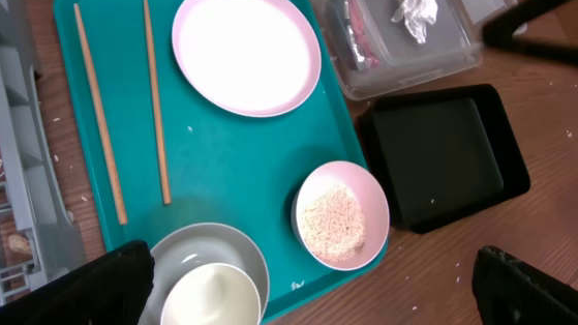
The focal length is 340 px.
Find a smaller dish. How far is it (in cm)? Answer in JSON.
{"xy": [339, 176], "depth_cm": 41.7}
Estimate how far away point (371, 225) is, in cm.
41.4
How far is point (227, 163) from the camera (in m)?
0.39
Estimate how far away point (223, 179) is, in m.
0.38
